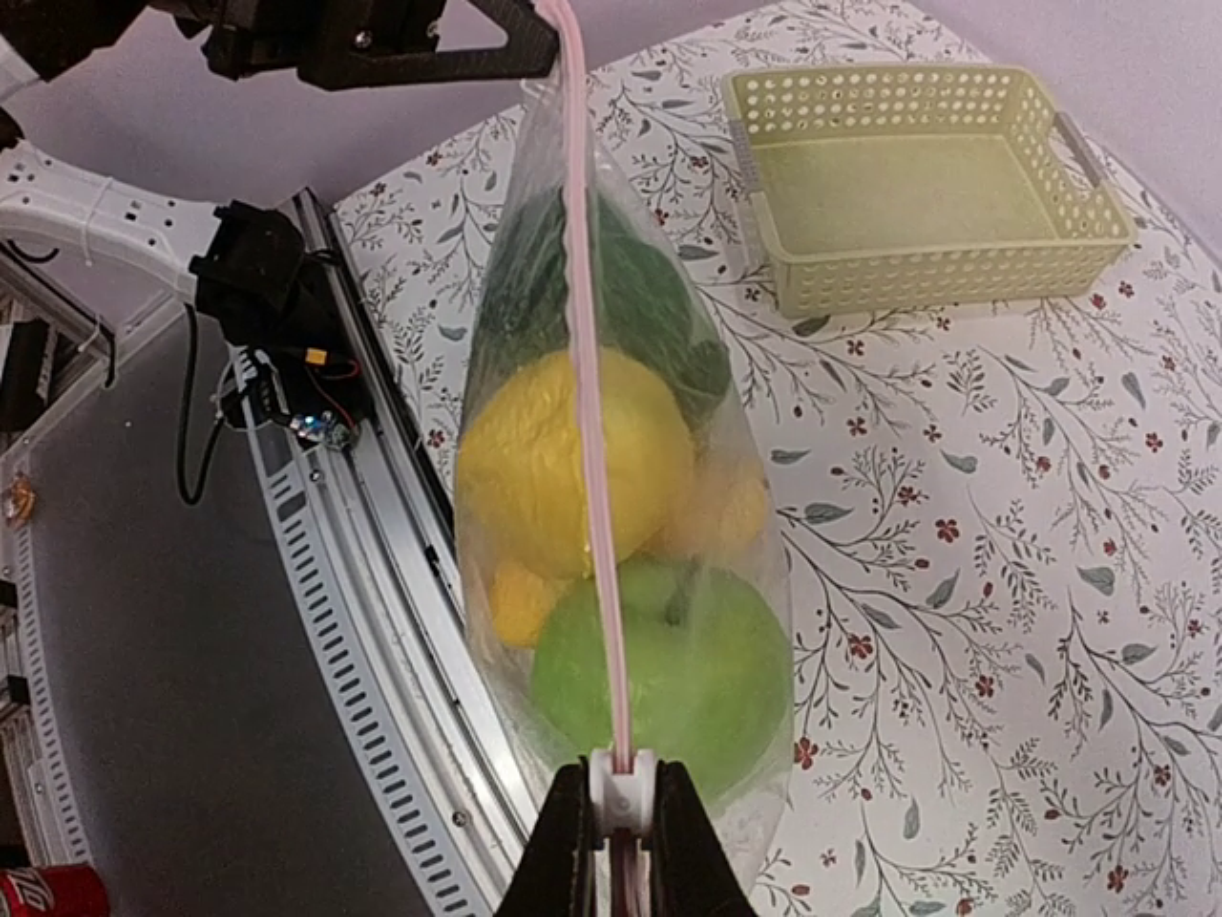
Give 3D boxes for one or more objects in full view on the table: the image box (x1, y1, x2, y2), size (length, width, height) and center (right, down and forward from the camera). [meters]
beige plastic basket: [724, 65, 1136, 317], [0.304, 0.218, 0.083], [0.246, -0.220, 0.441] m

